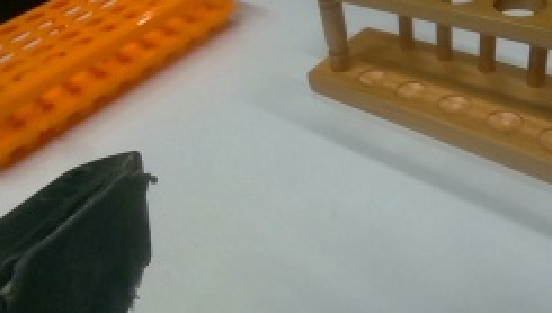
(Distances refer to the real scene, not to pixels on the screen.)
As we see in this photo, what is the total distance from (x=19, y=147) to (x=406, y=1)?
0.298 m

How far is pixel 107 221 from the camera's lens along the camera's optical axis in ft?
0.255

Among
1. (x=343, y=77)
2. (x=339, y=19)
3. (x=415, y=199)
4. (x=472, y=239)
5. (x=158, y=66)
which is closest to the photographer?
(x=472, y=239)

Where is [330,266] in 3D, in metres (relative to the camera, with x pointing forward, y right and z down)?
(0.235, 0.026, 0.053)

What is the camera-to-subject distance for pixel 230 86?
1.216 ft

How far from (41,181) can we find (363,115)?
0.217 metres

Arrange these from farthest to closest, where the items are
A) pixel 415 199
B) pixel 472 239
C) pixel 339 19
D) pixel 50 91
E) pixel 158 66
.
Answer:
pixel 158 66
pixel 50 91
pixel 339 19
pixel 415 199
pixel 472 239

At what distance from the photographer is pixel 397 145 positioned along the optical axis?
282 millimetres

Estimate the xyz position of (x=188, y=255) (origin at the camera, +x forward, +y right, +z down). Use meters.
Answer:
(0.265, -0.045, 0.052)

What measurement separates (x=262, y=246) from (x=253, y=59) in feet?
0.602

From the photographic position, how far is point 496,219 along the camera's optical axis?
22.8cm

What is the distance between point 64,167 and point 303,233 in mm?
186

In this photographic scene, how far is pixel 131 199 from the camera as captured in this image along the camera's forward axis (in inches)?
3.30

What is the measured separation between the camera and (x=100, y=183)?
0.259 ft

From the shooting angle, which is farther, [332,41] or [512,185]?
[332,41]

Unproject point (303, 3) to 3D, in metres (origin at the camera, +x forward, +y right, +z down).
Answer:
(0.442, 0.025, -0.139)

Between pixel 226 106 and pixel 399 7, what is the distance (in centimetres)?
15.7

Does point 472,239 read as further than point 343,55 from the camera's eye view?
No

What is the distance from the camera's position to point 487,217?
0.754 feet

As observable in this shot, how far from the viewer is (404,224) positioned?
241 millimetres

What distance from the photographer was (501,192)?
23.8cm

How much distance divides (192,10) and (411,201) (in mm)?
269

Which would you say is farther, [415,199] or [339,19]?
[339,19]
